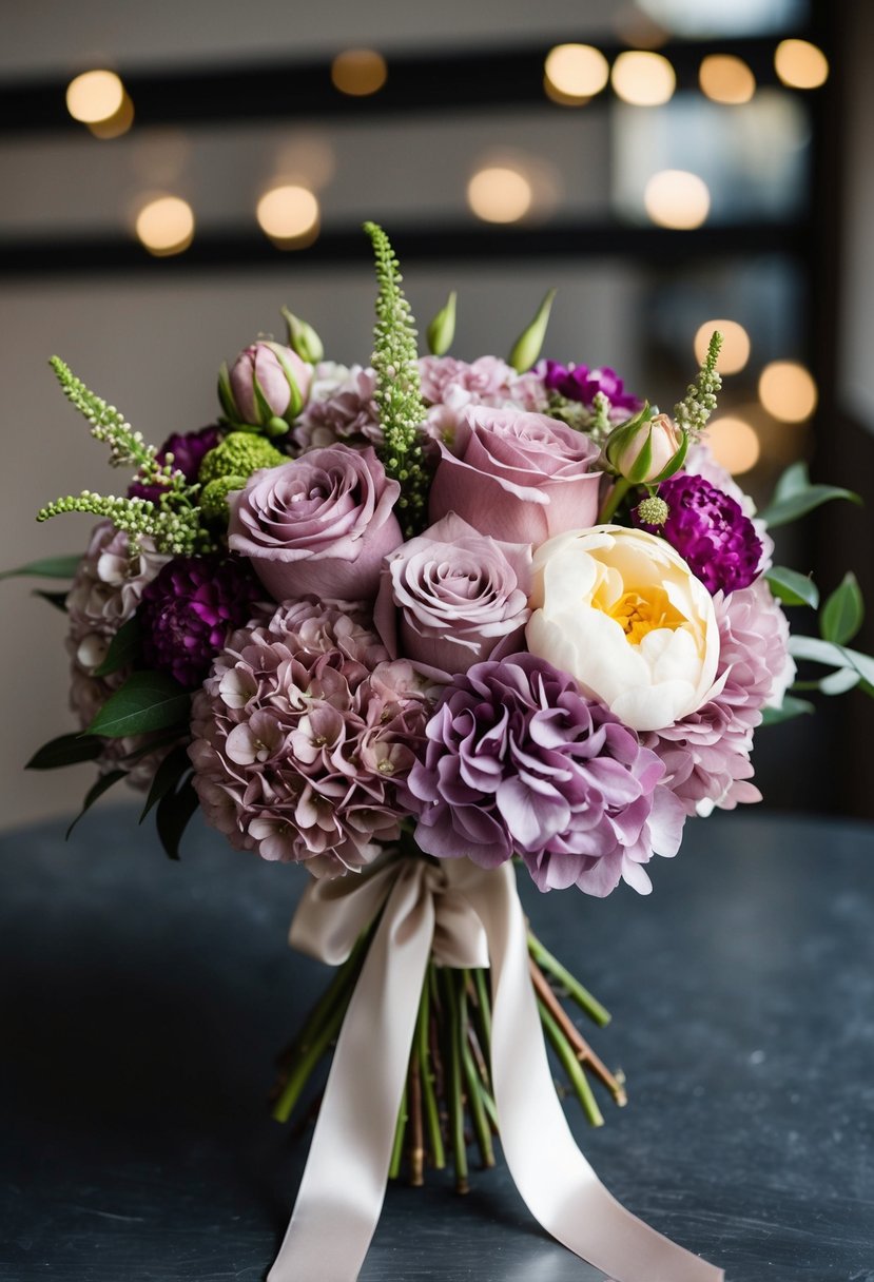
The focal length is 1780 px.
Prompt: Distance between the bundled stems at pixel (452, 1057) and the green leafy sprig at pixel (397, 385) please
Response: ~28.8 centimeters

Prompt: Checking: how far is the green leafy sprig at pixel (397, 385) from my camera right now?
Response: ~70.1 centimeters

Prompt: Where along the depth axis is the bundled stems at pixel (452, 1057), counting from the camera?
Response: ~76.6 centimeters

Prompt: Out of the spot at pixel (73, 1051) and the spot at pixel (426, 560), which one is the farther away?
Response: the spot at pixel (73, 1051)

